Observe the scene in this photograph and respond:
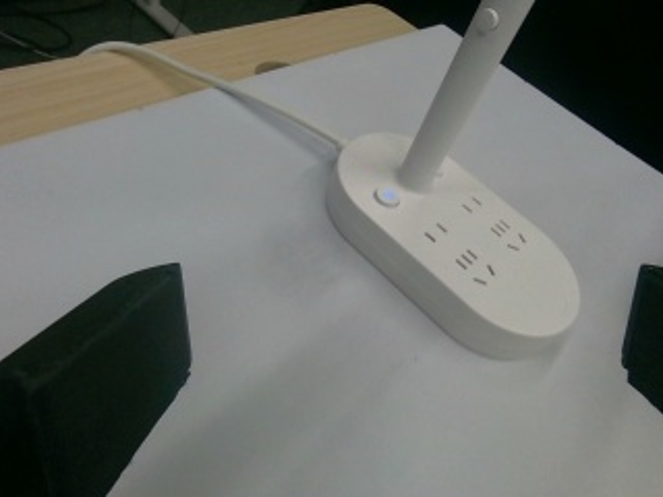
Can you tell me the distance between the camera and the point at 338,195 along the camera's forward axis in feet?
0.913

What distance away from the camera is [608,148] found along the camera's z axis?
0.456m

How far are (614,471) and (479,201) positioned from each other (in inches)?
6.83

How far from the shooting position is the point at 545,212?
1.178 ft

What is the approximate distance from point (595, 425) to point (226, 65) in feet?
1.303

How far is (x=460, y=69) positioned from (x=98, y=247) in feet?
0.680

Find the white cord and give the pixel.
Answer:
(226, 88)

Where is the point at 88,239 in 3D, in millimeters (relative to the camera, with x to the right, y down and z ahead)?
(-126, -5, 243)

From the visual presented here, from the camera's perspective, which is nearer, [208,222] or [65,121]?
[208,222]

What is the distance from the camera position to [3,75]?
1.090ft

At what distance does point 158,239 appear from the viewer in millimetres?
253

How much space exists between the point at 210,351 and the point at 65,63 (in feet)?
0.910

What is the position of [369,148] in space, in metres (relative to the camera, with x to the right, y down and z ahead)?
(0.026, -0.067, 0.301)

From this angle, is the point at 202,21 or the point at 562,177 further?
the point at 202,21

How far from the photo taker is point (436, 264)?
0.823ft

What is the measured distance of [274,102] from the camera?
13.37 inches

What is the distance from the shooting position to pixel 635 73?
0.521 metres

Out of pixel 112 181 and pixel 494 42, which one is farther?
pixel 112 181
